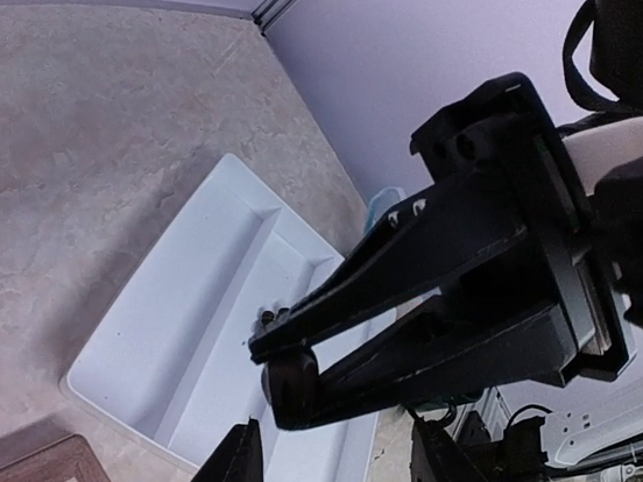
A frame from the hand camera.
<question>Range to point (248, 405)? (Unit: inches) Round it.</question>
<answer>I'd say 13 in.</answer>
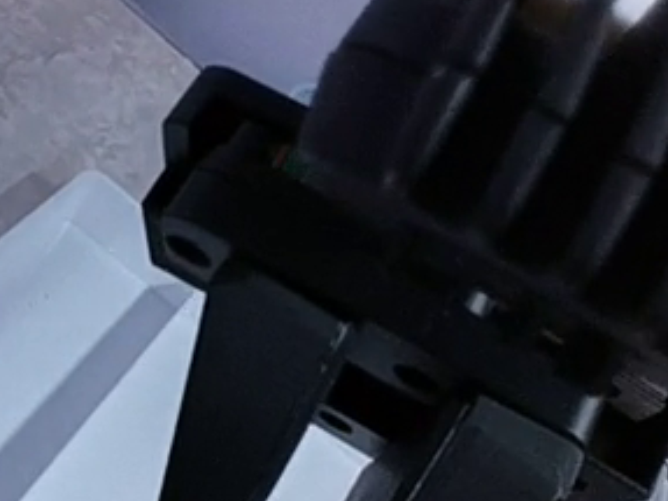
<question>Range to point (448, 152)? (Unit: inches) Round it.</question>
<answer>I'd say 3 in.</answer>
